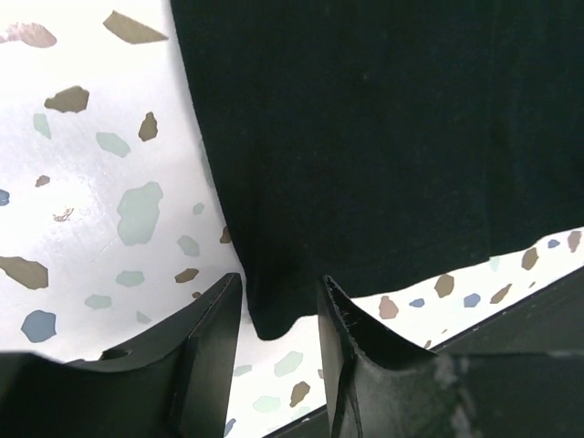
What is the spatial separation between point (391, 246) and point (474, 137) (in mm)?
68

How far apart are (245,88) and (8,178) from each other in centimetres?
8.6

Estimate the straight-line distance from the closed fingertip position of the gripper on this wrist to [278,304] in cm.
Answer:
3.2

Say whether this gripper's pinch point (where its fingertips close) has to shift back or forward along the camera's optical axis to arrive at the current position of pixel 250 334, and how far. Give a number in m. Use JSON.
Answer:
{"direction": "forward", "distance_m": 0.034}

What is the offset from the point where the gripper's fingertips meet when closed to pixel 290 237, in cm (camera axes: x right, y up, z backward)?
(0.5, 1.7, -1.6)

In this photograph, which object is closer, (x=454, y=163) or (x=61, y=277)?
(x=61, y=277)

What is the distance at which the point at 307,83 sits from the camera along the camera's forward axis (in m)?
0.138

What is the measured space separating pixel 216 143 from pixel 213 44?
0.035 m

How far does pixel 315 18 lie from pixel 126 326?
148 mm

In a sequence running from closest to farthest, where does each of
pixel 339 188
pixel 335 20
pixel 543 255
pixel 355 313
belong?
1. pixel 355 313
2. pixel 335 20
3. pixel 339 188
4. pixel 543 255

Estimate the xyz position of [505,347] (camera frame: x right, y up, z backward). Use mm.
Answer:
(158, -95, -268)

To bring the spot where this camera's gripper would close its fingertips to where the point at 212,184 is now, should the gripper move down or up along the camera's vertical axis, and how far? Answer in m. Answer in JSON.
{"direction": "up", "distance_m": 0.039}

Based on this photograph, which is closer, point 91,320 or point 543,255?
point 91,320

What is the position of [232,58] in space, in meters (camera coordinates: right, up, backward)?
(-0.023, 0.058, -0.125)

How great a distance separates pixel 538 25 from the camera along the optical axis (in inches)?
6.46

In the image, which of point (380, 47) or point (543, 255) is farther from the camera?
point (543, 255)

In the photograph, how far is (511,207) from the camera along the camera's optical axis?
20.5 centimetres

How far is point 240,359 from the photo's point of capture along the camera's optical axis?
0.187 metres

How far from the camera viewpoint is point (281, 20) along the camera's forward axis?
0.125 metres

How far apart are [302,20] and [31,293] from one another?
0.145 meters

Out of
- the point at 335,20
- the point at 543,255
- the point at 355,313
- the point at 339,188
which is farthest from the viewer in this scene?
the point at 543,255

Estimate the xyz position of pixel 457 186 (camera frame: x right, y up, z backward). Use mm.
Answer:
(83, 18, -184)

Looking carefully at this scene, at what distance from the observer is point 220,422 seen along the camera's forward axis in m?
0.105

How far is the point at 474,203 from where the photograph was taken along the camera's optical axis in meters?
0.192

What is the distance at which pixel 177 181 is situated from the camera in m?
0.138

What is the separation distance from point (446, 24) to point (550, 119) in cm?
9.1

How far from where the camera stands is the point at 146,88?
0.399 ft
